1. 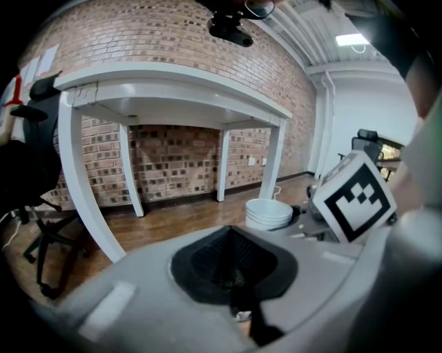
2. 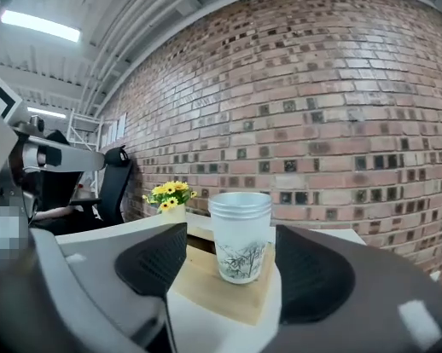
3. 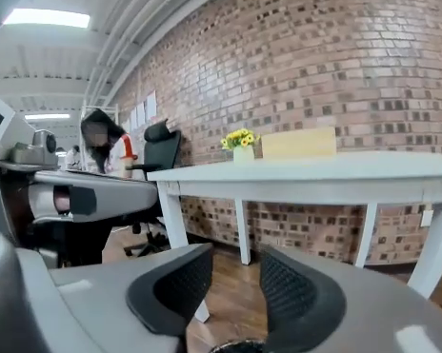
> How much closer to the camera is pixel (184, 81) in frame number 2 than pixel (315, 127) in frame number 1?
1212 millimetres.
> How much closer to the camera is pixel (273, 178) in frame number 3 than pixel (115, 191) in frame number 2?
623 millimetres.
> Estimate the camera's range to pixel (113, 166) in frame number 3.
828 millimetres.
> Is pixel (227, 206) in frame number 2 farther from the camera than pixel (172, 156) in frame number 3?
No.
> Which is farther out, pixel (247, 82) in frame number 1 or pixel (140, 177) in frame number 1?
Pixel (247, 82) in frame number 1.
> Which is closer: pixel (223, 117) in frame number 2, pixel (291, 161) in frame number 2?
Pixel (291, 161) in frame number 2.
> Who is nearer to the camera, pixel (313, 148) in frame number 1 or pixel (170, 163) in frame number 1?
Pixel (170, 163) in frame number 1.
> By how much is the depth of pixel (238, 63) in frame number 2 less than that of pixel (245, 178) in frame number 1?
667 millimetres.
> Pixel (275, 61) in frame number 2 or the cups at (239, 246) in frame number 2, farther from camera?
Pixel (275, 61) in frame number 2.
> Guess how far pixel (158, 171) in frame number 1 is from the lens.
676 millimetres.
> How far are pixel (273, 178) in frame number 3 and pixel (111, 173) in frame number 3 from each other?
1005 millimetres.
